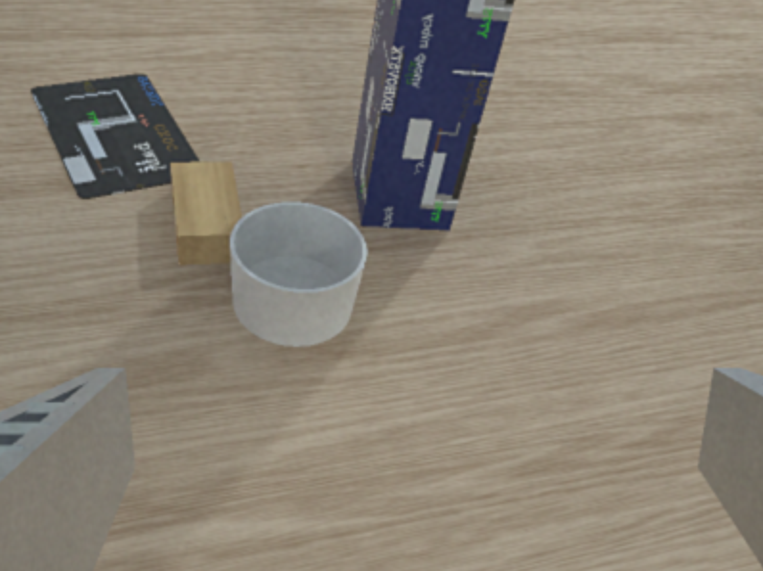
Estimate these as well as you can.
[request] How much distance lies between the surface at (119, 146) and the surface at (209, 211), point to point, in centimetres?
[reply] 7.2
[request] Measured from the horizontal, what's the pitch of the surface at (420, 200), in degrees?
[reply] 90
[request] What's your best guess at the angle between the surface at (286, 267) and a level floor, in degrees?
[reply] 1
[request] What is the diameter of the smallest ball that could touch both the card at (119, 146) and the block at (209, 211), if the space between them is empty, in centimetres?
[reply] 0.5
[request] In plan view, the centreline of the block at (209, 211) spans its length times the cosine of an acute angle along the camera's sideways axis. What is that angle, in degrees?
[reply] 77
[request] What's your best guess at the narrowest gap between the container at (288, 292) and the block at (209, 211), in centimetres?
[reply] 0.5
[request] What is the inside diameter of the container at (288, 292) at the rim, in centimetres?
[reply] 4.4
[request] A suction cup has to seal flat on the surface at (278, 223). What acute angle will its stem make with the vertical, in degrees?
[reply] 87
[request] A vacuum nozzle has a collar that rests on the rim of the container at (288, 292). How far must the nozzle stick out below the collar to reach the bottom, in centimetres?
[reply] 2.4
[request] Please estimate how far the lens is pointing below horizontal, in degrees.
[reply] 42
